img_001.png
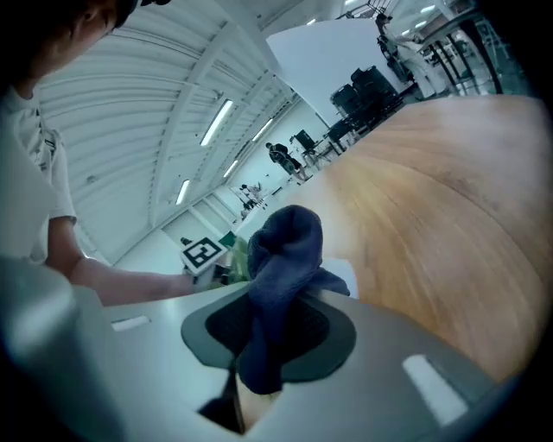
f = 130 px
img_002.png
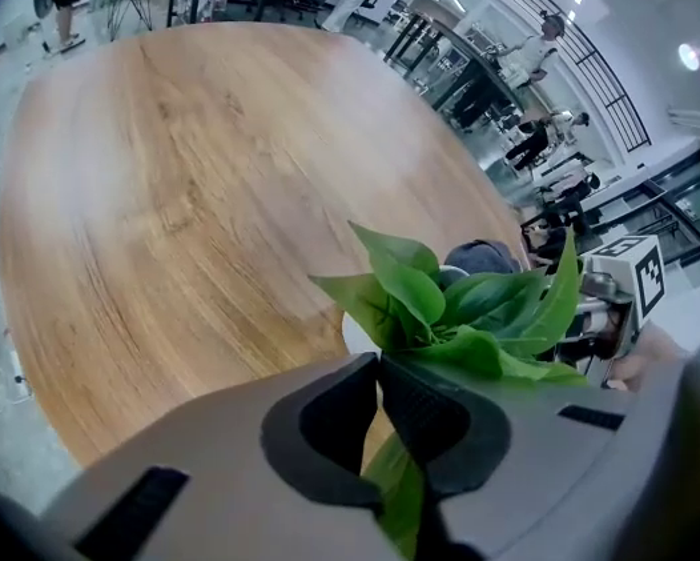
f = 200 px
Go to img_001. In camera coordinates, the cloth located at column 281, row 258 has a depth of 0.09 m.
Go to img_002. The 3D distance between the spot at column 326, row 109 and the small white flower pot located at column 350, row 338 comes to 0.36 m.
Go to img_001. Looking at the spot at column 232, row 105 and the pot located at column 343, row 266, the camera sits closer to the pot located at column 343, row 266.
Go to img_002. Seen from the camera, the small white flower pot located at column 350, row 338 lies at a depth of 0.20 m.
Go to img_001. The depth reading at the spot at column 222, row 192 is 6.41 m.
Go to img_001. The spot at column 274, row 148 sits 3.52 m from the camera.
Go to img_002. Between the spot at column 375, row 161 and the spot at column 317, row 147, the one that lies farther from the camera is the spot at column 375, row 161.
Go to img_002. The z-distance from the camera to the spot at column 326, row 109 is 0.28 m.
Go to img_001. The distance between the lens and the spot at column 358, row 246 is 0.20 m.
